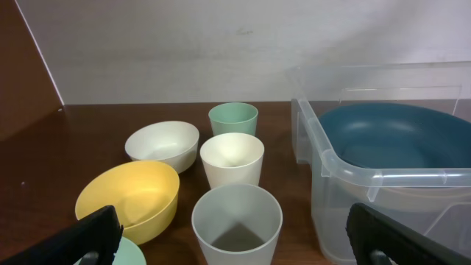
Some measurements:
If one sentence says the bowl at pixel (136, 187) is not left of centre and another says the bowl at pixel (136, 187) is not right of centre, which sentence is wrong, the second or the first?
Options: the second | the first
the first
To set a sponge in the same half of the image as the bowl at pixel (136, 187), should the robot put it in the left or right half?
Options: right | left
left
